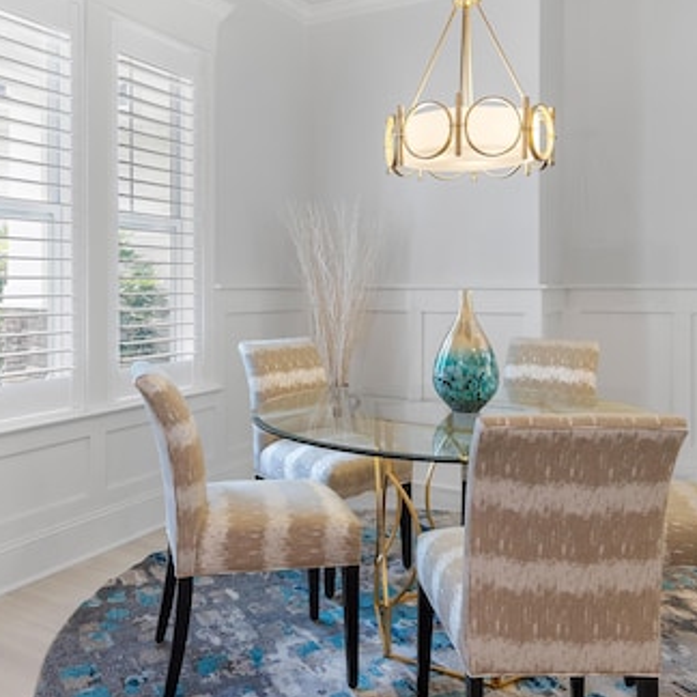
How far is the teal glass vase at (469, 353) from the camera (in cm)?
237.9
